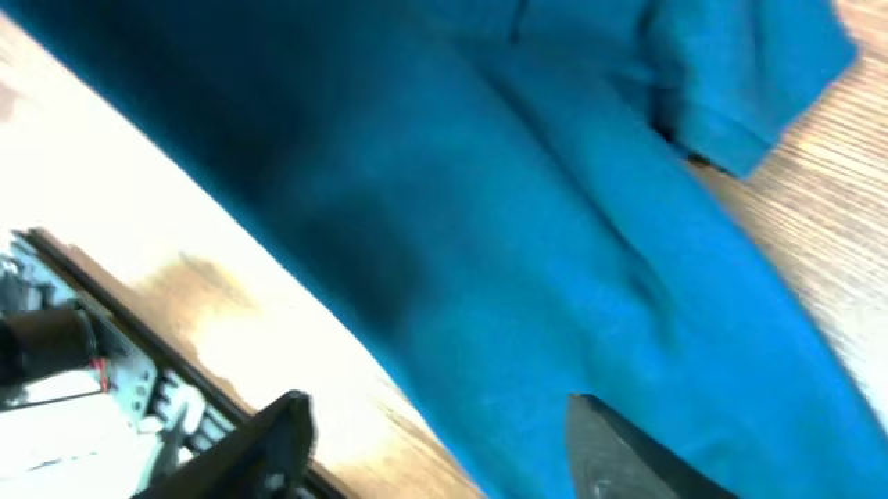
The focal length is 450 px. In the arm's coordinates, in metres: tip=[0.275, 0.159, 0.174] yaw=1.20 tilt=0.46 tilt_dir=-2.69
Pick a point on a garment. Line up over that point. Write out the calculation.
Garment: at (439, 143)
Spot straight below the gripper: (546, 275)
Gap right in the image ≈ -0.061 m
Gap up in the image ≈ 0.075 m
Image right, in the arm's axes = (cos(yaw), sin(yaw)) = (cos(1.20), sin(1.20)) = (0.362, 0.932)
Image up, in the arm's axes = (-sin(yaw), cos(yaw)) = (-0.932, 0.362)
Move = gap right * image right + gap up * image up = -0.061 * (0.362, 0.932) + 0.075 * (-0.932, 0.362) = (-0.092, -0.030) m
New position = tip + move = (0.275, 0.159) + (-0.092, -0.030) = (0.183, 0.129) m
Distance to move = sqrt((-0.092)^2 + (-0.030)^2) = 0.097 m
Lined up before the move (within 0.02 m)? 0.097 >= 0.02, so no
